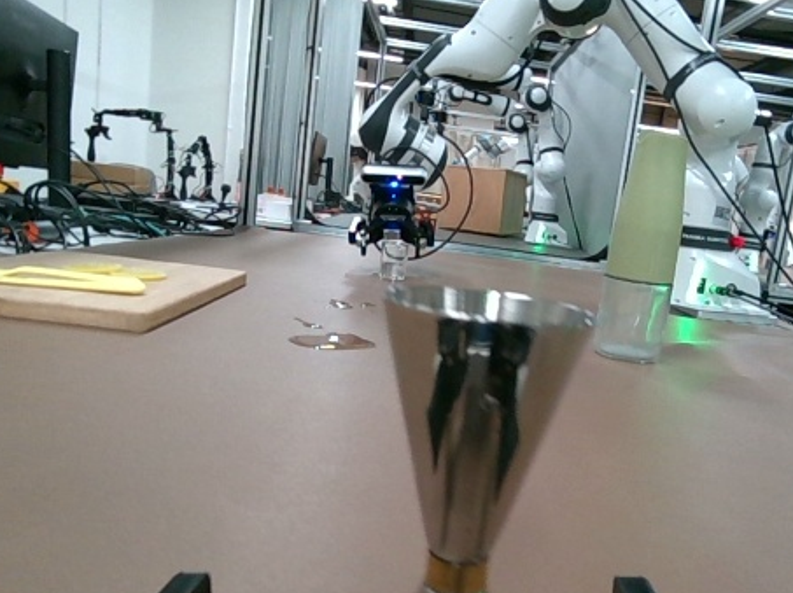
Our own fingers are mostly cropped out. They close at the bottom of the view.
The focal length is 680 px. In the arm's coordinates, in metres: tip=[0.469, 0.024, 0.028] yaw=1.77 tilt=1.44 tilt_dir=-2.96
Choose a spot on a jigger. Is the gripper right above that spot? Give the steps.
Jigger: pixel (466, 501)
Spot straight below the gripper: (415, 589)
Error right in the picture ≈ 0.009 m
Error up in the picture ≈ -0.016 m (as if seen from straight overhead; perspective puts the point's pixel above the landing spot)
Picture right, in the arm's axes = (cos(yaw), sin(yaw)) = (cos(1.77), sin(1.77)) = (-0.198, 0.980)
Picture up, in the arm's axes = (-sin(yaw), cos(yaw)) = (-0.980, -0.198)
Move = error right × picture right + error up × picture up = 0.009 × (-0.198, 0.980) + (-0.016) × (-0.980, -0.198) = (0.014, 0.012) m
New position = tip + move = (0.469, 0.024) + (0.014, 0.012) = (0.483, 0.036) m
Length of the move = √(0.014² + 0.012²) = 0.018 m
Lined up (within 0.02 m)? 0.018 < 0.02, so yes
